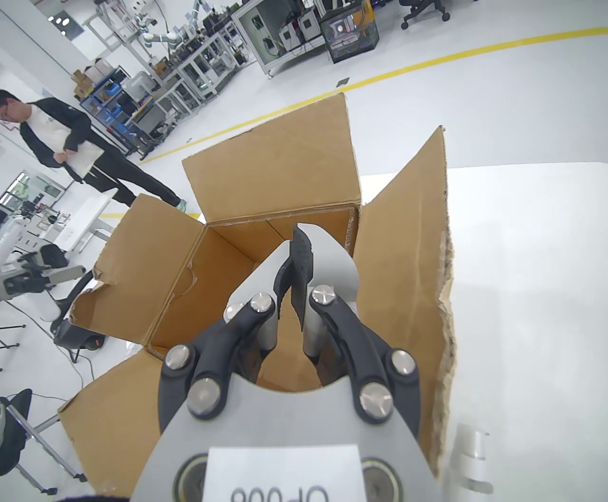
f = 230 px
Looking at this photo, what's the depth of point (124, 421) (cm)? Around 22.0 cm
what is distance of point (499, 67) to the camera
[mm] Around 1308 mm
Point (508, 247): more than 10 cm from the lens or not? Yes
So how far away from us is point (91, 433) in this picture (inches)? Around 8.1 in
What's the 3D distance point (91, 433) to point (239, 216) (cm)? Around 30.8 cm
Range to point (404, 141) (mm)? Around 1383 mm
